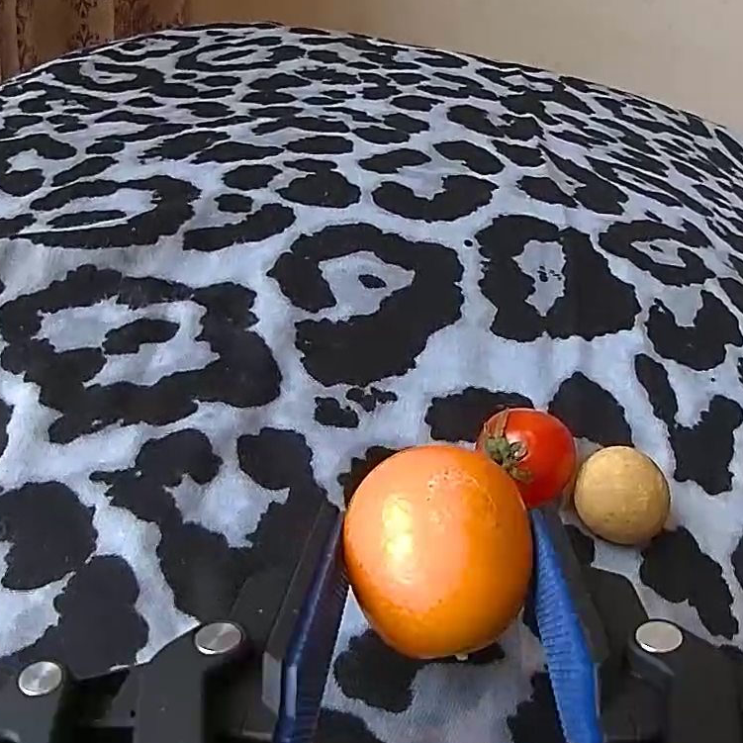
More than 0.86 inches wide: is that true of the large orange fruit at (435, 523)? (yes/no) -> yes
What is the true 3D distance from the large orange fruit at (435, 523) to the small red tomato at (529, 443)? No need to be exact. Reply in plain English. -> Somewhere around 2 inches.
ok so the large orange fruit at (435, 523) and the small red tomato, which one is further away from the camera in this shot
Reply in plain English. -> My answer is the small red tomato.
